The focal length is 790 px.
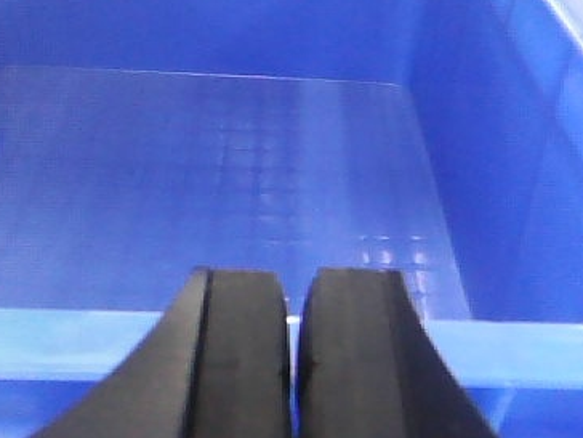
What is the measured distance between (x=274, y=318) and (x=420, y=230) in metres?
0.323

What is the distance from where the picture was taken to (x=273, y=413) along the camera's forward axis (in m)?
0.089

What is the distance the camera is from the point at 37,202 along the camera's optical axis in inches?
16.49

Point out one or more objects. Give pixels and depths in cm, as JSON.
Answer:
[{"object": "empty blue bin", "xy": [207, 199], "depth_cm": 43.3}]

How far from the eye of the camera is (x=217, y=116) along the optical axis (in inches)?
19.73

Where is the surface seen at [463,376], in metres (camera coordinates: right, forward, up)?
(0.031, 0.147, -0.028)

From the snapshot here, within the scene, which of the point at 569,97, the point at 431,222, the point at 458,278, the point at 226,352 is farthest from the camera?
the point at 431,222

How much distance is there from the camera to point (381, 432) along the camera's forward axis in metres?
0.085

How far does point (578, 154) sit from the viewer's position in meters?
0.256

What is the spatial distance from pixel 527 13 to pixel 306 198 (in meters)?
0.170

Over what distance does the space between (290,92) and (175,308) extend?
1.430 feet

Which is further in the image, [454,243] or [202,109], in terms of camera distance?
[202,109]

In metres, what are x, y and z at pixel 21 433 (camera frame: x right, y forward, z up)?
(-0.054, 0.163, -0.043)

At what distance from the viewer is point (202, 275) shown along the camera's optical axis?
0.115 m

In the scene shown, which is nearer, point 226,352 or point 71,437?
point 71,437

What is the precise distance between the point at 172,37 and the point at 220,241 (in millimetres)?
187

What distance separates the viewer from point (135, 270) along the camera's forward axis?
382 millimetres

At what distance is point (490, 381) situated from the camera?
0.480 feet
